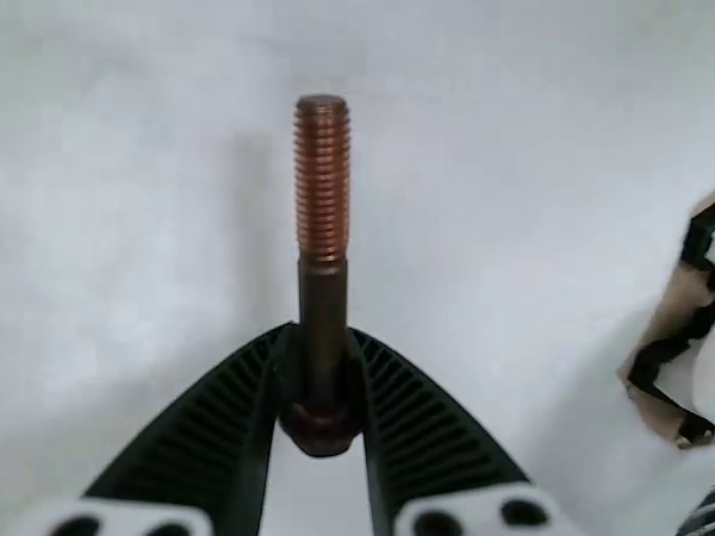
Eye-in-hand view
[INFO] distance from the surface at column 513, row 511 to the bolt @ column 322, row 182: 6 centimetres.
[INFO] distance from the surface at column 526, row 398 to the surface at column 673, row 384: 6 centimetres.
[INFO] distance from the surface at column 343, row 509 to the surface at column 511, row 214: 11 centimetres.
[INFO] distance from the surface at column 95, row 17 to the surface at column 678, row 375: 22 centimetres.
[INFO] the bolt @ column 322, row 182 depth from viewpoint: 10 centimetres.
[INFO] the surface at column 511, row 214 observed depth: 16 centimetres.
